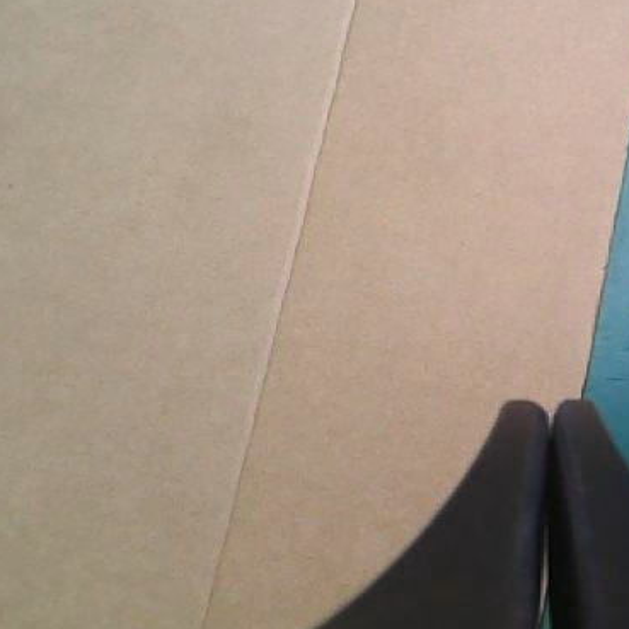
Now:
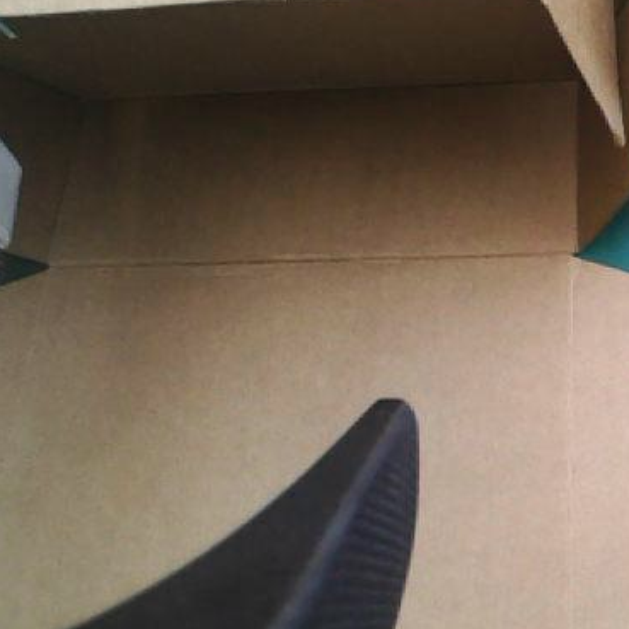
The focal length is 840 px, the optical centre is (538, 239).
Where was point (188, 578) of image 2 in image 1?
on the gripper
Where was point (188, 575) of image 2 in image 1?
on the gripper
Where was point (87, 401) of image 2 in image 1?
out of view
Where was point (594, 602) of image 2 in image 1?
hidden
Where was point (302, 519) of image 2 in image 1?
on the gripper
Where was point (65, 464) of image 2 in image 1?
out of view
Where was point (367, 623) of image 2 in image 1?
on the gripper
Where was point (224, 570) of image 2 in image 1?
on the gripper
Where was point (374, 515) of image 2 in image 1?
on the gripper
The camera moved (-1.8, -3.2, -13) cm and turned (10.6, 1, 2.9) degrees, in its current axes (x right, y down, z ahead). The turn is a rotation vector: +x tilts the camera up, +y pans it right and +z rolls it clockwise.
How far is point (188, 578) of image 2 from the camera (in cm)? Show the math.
Same point in image 1: it moves with the camera, so can't triangulate
Depth ≈ 7.5 cm
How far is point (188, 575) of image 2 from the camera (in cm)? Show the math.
Same point in image 1: it moves with the camera, so can't triangulate
Depth ≈ 7.6 cm
